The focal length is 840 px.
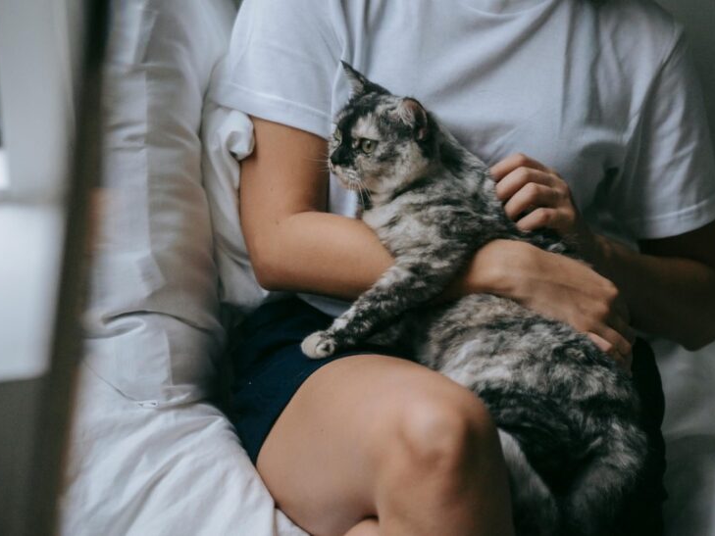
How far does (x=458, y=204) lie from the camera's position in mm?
839

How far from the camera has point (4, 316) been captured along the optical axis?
1150 mm

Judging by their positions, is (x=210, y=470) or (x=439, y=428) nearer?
(x=439, y=428)

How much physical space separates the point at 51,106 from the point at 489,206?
25.1 inches

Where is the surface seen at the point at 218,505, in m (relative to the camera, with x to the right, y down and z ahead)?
(-0.13, 0.22, 0.79)

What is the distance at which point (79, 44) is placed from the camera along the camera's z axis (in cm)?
30

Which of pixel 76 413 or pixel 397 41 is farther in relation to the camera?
pixel 397 41

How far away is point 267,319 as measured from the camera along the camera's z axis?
91 cm

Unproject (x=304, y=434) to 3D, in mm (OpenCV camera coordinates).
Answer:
(-46, 146, 744)

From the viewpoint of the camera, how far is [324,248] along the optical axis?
835 mm

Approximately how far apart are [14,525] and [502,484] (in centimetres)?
63

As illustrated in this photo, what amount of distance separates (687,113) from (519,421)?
1.40 feet

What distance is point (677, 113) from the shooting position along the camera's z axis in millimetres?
913

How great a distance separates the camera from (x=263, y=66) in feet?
2.80

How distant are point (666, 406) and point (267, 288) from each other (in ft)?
1.79

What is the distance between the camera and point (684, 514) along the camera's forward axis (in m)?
0.91

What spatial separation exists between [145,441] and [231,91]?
369 mm

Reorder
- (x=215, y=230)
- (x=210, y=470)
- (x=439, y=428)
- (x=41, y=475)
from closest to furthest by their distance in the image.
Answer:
(x=41, y=475), (x=439, y=428), (x=210, y=470), (x=215, y=230)

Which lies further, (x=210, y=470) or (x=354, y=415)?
(x=210, y=470)

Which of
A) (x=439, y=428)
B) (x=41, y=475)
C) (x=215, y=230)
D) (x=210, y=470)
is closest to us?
(x=41, y=475)

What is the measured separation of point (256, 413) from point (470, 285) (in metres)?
0.25

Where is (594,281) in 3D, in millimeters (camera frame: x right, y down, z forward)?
(243, 14, 849)

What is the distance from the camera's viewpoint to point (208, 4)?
104 centimetres
